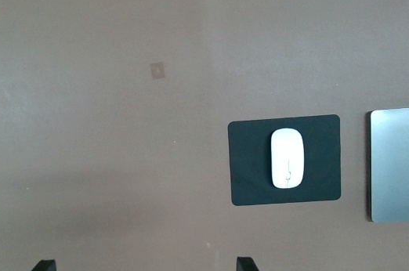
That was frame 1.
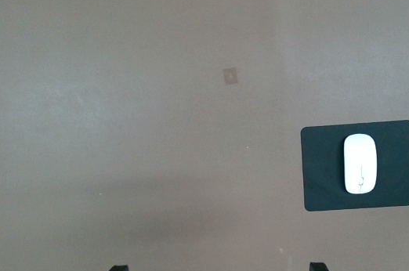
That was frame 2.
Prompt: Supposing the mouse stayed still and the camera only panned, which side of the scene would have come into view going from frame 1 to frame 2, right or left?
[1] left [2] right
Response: [1]

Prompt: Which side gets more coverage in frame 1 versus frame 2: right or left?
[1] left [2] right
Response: [2]

